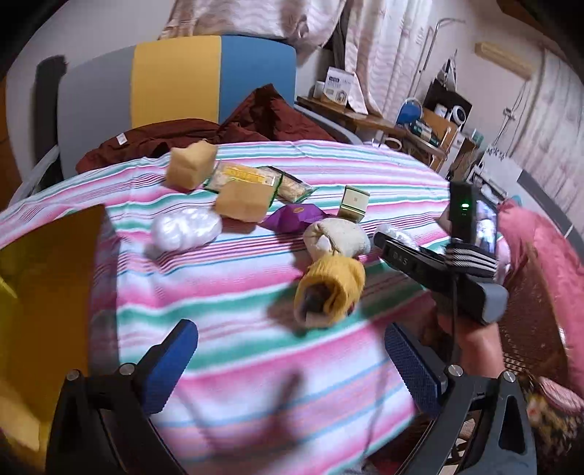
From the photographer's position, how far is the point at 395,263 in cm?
20.1

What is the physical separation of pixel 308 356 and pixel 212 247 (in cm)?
14.8

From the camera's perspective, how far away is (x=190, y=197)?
284 millimetres

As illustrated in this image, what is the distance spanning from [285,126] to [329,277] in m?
0.76

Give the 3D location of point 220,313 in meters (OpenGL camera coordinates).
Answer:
(-0.059, -0.050, -0.181)

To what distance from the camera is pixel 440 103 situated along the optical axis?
1.55 metres

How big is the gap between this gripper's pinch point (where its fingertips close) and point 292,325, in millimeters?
62

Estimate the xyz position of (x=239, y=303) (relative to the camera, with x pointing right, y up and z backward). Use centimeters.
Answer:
(-4.4, -4.2, -19.2)

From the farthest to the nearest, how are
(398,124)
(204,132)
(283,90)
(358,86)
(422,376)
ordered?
(398,124), (358,86), (283,90), (204,132), (422,376)

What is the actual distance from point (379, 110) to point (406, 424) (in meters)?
1.60

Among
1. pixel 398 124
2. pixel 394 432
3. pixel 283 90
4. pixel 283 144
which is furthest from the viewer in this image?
pixel 398 124

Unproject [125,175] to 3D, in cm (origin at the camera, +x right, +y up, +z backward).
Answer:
(-29.2, 14.3, -30.1)

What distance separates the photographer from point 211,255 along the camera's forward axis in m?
0.22

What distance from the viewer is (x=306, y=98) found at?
1105mm

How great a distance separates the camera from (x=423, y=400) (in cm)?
6.2

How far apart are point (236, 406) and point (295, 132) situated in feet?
2.74

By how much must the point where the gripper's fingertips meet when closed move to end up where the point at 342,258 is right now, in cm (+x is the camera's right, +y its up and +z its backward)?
(4.1, 3.2, -4.2)

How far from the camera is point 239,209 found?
0.757 feet

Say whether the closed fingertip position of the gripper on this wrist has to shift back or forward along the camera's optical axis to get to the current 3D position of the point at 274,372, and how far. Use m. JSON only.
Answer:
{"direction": "forward", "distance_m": 0.025}

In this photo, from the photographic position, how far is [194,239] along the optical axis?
0.686 ft

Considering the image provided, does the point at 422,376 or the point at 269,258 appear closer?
the point at 422,376

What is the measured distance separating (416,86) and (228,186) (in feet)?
7.41

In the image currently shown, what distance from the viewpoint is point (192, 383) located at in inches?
5.43

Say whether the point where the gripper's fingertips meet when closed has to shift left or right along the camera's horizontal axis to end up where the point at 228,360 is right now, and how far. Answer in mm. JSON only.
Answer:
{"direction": "left", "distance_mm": 47}

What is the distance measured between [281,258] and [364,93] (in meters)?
1.40

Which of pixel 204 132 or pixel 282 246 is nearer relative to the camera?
pixel 282 246
